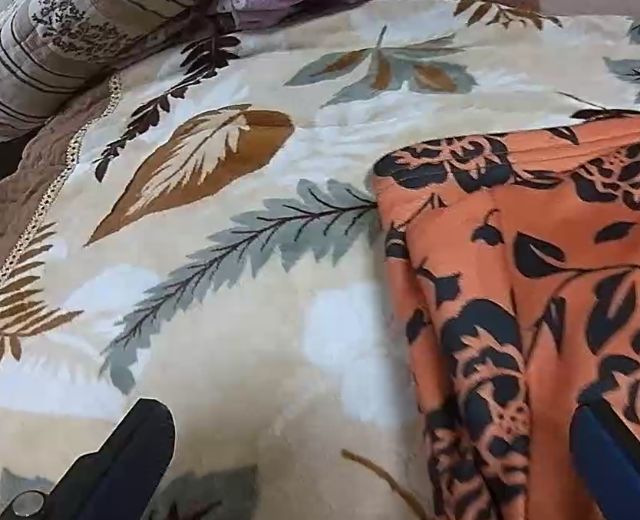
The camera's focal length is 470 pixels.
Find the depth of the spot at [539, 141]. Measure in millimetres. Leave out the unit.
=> 219
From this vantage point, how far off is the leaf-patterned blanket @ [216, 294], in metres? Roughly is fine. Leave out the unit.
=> 0.25
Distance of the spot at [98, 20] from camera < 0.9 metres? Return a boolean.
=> True
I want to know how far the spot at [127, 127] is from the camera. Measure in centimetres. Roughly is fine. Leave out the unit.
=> 42
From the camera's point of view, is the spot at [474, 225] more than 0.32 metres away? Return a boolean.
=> False
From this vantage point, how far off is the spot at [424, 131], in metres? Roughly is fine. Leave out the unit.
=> 0.30
